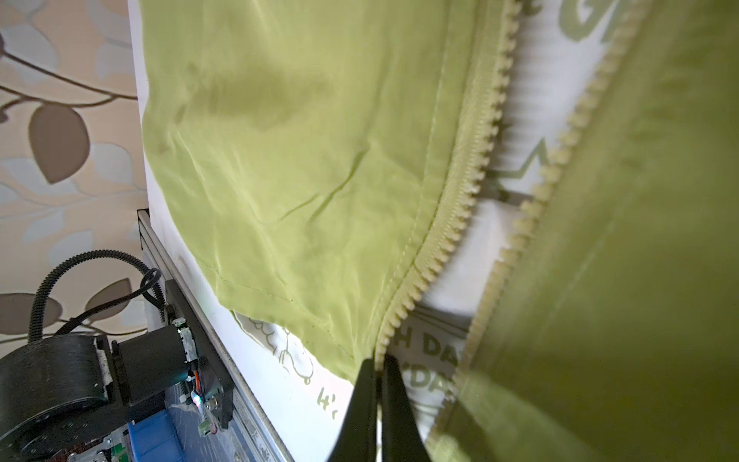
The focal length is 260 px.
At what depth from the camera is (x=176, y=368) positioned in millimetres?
292

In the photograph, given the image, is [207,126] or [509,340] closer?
[509,340]

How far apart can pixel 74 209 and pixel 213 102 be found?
51.3cm

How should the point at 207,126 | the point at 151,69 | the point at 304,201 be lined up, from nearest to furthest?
the point at 304,201 → the point at 207,126 → the point at 151,69

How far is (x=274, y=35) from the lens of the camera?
0.10 m

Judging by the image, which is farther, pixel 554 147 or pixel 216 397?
pixel 216 397

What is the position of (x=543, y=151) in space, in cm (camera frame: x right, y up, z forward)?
(4.3, 1.8, 6.7)

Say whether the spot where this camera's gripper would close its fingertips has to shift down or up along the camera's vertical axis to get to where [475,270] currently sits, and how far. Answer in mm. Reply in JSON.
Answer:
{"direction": "up", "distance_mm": 37}

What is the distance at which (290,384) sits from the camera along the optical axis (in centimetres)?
18.5

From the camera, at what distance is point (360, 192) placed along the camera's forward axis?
92 millimetres

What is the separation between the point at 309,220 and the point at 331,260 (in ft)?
0.06

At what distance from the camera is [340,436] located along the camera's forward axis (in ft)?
0.20

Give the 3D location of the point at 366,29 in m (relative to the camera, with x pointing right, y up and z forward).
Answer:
(-0.004, 0.053, 0.074)

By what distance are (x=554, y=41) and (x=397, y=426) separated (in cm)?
9.5

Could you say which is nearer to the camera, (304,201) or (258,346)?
(304,201)

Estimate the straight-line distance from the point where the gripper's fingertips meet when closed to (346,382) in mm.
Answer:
55

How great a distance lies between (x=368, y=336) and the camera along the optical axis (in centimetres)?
10.4

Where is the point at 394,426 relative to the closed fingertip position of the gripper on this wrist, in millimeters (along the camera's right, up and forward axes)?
(5, 5, -31)

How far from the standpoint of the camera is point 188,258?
0.32m

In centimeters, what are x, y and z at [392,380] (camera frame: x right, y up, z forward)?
(0.4, -4.4, 7.8)

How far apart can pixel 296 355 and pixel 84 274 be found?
1.878ft

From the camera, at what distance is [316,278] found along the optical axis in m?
0.12

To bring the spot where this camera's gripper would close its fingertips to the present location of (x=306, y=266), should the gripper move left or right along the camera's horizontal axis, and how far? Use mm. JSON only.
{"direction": "left", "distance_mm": 33}

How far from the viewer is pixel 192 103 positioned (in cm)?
14.3

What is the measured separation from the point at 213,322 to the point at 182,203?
16.5 cm

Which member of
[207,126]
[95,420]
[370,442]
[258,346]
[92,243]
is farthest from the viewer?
[92,243]
